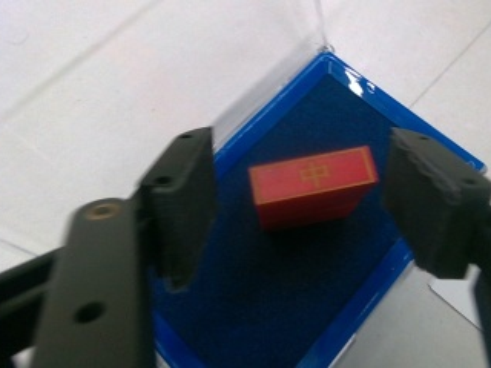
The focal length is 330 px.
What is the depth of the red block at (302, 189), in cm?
8.7
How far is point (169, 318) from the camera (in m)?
0.116
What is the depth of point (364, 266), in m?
0.120
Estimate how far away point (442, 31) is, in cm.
17.1
